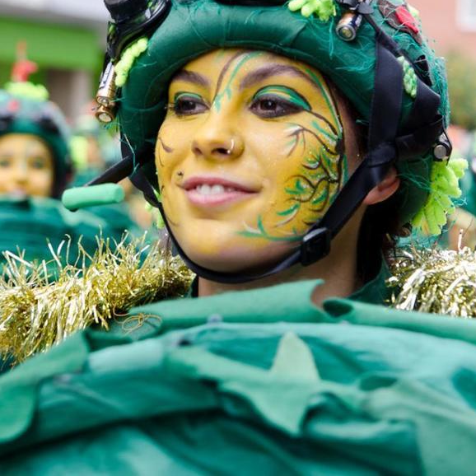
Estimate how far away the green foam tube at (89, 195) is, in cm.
291.2
